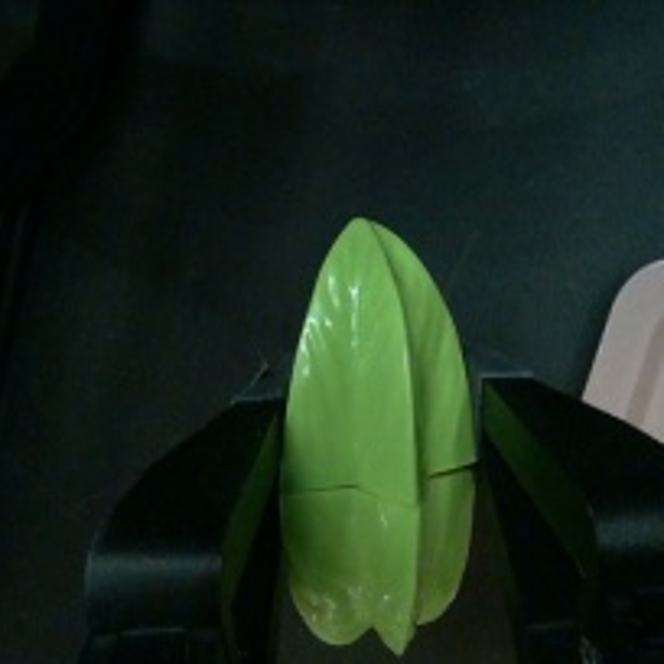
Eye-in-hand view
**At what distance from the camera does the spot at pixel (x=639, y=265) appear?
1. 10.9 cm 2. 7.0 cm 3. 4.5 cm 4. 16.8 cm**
4. 16.8 cm

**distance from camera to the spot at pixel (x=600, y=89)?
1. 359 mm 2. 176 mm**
2. 176 mm

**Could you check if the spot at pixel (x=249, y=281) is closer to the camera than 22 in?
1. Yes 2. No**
1. Yes

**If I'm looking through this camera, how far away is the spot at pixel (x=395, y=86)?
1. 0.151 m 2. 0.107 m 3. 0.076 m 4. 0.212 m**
4. 0.212 m

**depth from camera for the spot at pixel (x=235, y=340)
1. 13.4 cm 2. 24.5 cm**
2. 24.5 cm

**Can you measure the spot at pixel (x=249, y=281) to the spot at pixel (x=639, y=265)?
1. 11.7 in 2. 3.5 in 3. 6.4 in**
3. 6.4 in

